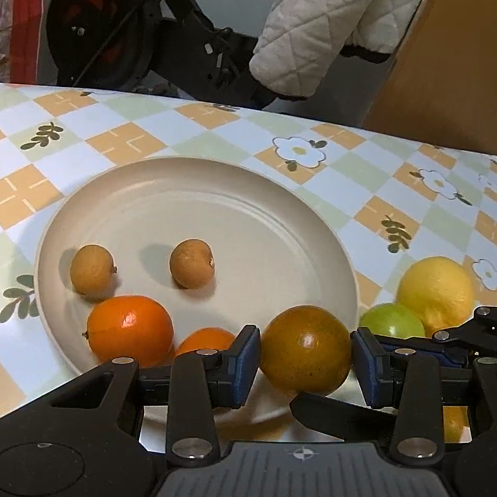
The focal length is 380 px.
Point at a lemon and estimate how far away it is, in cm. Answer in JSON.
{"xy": [434, 287], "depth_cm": 23.8}
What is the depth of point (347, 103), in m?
1.157
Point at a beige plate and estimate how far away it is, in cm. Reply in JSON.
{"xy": [277, 257], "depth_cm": 26.6}
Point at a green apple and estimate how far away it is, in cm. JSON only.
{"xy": [391, 320], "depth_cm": 21.5}
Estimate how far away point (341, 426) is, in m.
0.137
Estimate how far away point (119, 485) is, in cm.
4.7
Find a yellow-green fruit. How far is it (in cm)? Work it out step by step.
Pixel: (306, 345)
Opposite edges: (304, 391), (308, 305)
Size in the image = sqrt((308 - 304)**2 + (391 - 305)**2) = 86 px
True size ~ 3.5 cm
Depth = focal length * true size / size in the image = 380 * 3.5 / 86 = 15.5 cm
